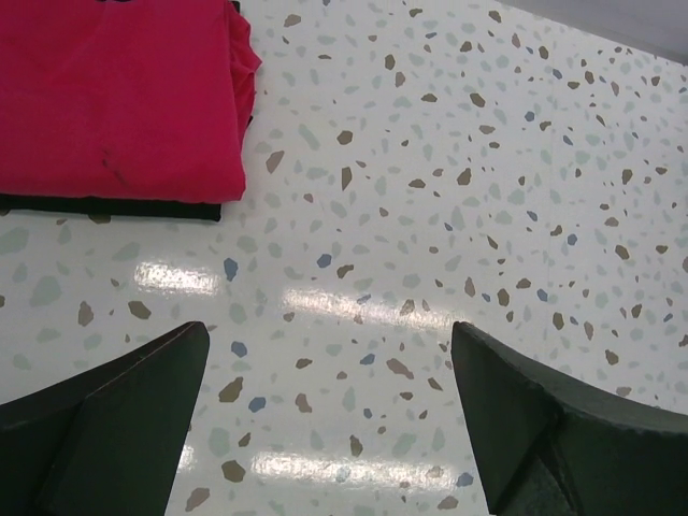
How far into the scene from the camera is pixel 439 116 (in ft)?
1.555

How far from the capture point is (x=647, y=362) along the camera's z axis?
477 millimetres

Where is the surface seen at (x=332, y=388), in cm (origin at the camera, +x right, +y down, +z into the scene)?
(-1.7, 11.8, 38.8)

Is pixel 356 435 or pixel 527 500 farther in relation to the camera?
pixel 356 435

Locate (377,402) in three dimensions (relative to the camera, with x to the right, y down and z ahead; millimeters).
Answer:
(25, 133, 395)

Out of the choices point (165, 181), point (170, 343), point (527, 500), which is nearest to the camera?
point (527, 500)

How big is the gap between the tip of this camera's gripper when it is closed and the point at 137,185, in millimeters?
251

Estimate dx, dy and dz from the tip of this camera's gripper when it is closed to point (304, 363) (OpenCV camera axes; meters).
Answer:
(-0.034, 0.070, 0.238)

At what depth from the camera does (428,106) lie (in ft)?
1.553

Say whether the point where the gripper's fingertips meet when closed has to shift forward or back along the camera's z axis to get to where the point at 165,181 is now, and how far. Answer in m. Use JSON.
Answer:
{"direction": "forward", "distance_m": 0.181}

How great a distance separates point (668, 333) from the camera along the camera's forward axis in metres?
0.492

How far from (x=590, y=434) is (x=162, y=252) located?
0.375 meters

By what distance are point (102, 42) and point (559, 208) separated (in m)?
0.488

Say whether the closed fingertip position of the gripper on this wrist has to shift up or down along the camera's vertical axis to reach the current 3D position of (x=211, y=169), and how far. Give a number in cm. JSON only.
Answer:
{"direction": "up", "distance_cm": 9.9}

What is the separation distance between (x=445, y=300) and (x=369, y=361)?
10.2 centimetres

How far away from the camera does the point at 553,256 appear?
1.556ft

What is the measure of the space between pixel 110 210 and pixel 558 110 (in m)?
0.515

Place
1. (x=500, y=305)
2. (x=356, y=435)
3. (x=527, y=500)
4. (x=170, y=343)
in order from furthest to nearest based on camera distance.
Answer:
(x=500, y=305) > (x=356, y=435) > (x=170, y=343) > (x=527, y=500)

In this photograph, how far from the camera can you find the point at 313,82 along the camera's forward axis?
1.461ft

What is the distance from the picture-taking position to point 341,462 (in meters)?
0.377

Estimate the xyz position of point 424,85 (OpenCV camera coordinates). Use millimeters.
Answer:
(84, -202, 478)

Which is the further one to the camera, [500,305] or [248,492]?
[500,305]

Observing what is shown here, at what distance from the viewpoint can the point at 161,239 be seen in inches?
14.88

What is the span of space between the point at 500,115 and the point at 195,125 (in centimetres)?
34.7

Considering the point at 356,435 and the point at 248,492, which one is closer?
the point at 248,492

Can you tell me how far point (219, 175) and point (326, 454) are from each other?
26.0cm

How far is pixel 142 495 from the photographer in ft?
0.328
